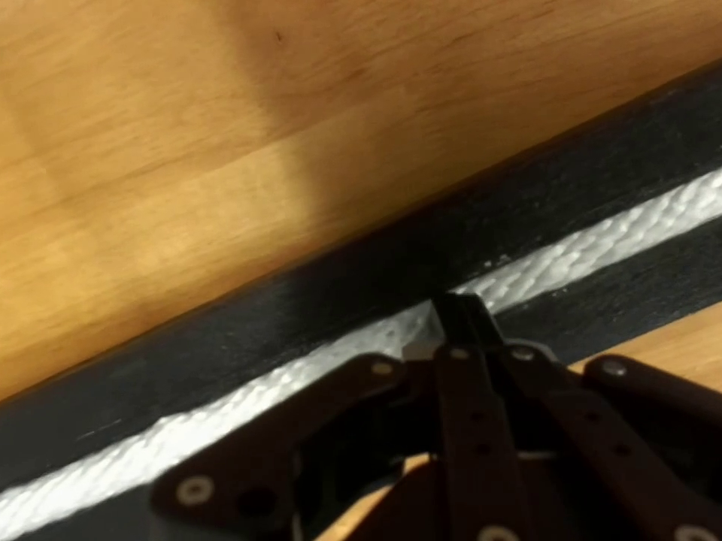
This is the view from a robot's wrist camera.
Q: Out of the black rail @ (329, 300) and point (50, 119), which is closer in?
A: the black rail @ (329, 300)
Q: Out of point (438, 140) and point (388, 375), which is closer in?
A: point (388, 375)
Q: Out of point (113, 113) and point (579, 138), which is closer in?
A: point (579, 138)
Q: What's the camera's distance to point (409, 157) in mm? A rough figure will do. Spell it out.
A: two hundred eleven millimetres
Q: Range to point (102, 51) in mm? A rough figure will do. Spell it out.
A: two hundred one millimetres
